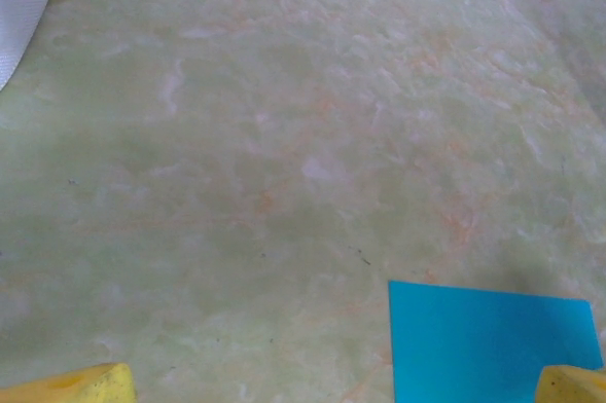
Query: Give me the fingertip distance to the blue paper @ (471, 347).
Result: ~20.5 centimeters
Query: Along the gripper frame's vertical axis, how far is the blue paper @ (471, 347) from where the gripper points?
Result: down: 12.7 centimeters
